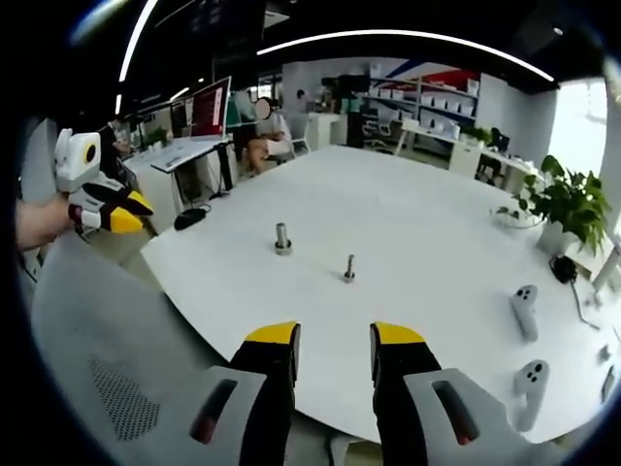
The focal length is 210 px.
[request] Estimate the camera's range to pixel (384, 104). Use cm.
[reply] 463.7 centimetres
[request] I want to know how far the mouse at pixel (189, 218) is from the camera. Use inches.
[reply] 19.8 inches
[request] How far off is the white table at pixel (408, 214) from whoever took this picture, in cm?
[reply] 56.0 centimetres
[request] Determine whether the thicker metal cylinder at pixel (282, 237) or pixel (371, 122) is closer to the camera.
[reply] the thicker metal cylinder at pixel (282, 237)
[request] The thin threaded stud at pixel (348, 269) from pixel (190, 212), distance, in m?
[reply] 0.492 metres
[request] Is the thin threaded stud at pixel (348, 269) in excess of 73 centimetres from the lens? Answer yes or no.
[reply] no
